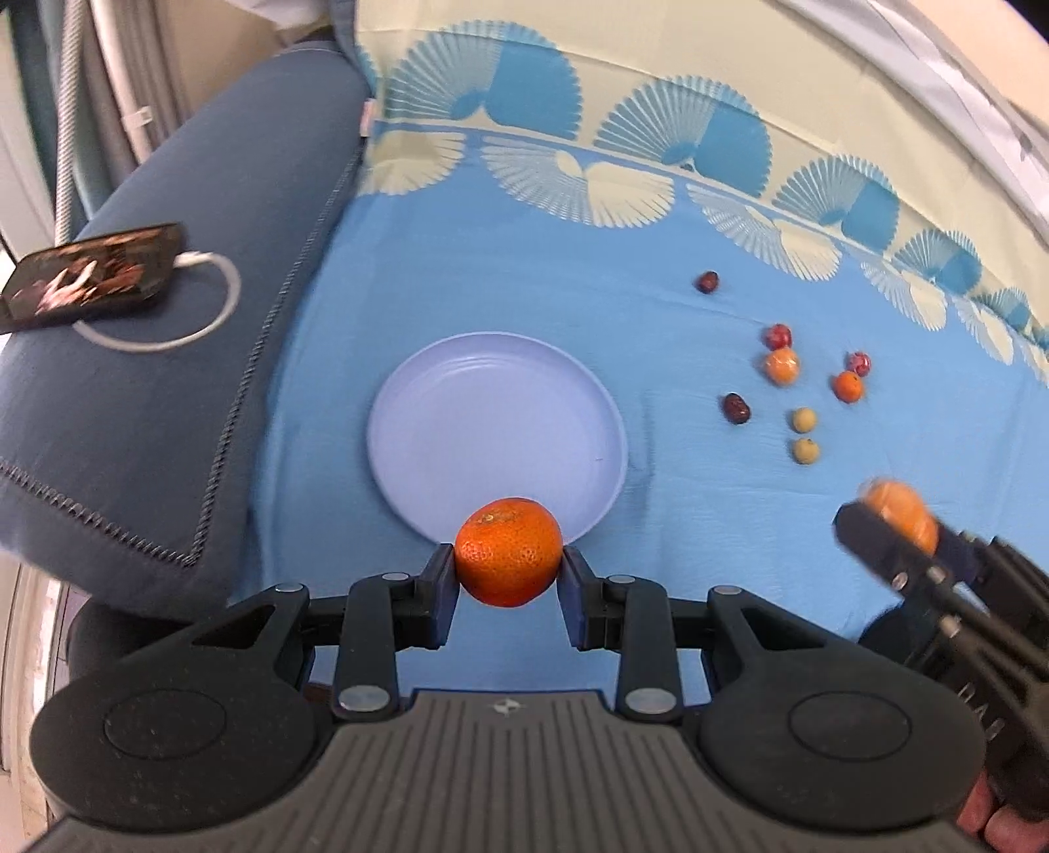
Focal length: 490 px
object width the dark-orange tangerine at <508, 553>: 31 millimetres
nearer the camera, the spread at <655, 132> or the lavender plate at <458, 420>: the lavender plate
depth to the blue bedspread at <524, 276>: 491 millimetres
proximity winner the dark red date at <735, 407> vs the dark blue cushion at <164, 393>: the dark blue cushion
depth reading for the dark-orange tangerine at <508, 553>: 130 millimetres
